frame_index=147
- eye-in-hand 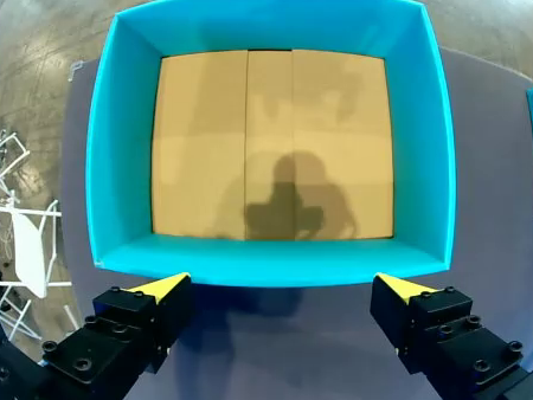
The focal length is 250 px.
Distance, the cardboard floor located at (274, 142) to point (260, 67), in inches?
4.6
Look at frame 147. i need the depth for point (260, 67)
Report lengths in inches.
12.9
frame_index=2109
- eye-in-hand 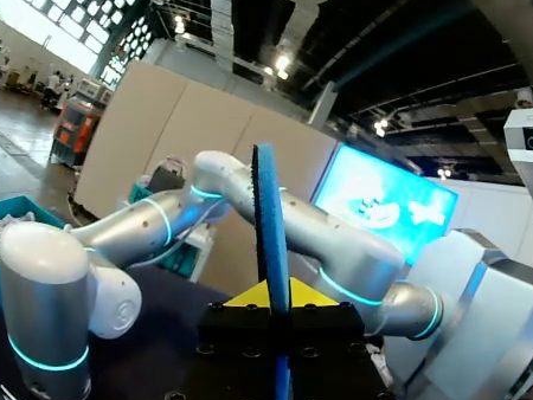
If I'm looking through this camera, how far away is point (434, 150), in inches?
237.4
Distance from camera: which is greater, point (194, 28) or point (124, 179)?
point (194, 28)
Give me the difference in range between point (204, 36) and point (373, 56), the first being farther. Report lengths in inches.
88.1
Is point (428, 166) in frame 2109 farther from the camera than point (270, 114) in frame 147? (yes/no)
yes
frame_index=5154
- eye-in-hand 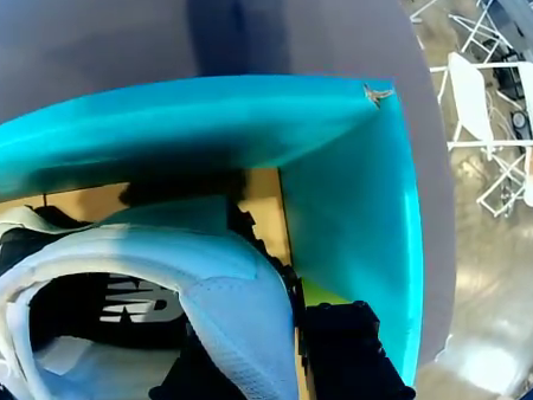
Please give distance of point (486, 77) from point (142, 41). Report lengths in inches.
100.1
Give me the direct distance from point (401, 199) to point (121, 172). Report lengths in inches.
5.7
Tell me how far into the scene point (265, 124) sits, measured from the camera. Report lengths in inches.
3.4
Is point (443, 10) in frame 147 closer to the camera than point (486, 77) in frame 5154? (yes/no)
yes
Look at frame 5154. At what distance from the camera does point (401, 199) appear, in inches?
2.9
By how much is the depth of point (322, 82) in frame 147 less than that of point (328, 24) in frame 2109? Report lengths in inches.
173.4
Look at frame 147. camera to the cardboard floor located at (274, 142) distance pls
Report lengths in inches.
13.1
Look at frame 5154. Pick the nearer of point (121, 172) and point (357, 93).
point (357, 93)
